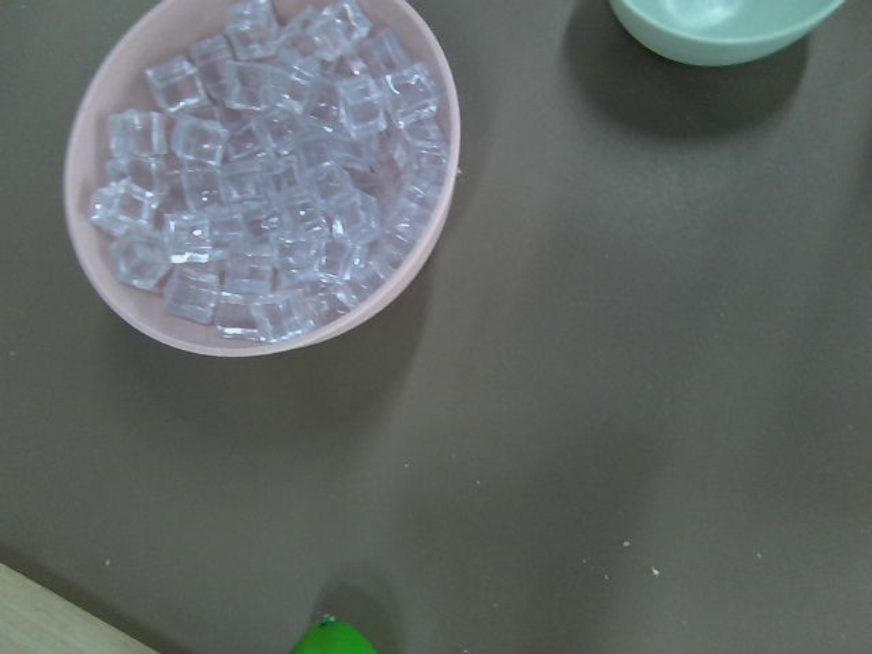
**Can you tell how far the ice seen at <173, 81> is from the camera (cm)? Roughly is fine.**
34

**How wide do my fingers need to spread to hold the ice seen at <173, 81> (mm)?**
27

